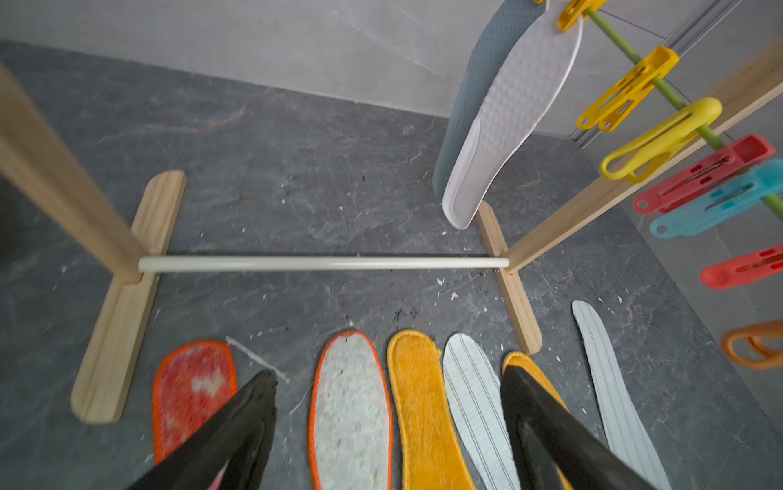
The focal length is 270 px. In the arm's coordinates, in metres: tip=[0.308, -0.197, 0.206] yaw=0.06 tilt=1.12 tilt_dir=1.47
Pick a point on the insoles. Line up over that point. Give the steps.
Insoles: at (352, 406)
Going straight down, the gripper lands at: (325, 424)
Offset right in the image ≈ 0.023 m
Offset up in the image ≈ 0.013 m
Image right, in the arm's axes = (cos(yaw), sin(yaw)) = (cos(0.06), sin(0.06)) = (0.998, 0.060)
Image up, in the arm's axes = (-sin(yaw), cos(yaw)) = (-0.060, 0.998)
Move = offset right · image right + offset up · image up = 0.023 · (0.998, 0.060) + 0.013 · (-0.060, 0.998) = (0.022, 0.014) m
Target = tip + move = (0.308, -0.197) + (0.022, 0.014) = (0.330, -0.183) m
Distance to move = √(0.022² + 0.014²) = 0.026 m
Lined up to begin with (within 0.02 m)? 0.026 ≥ 0.02, so no
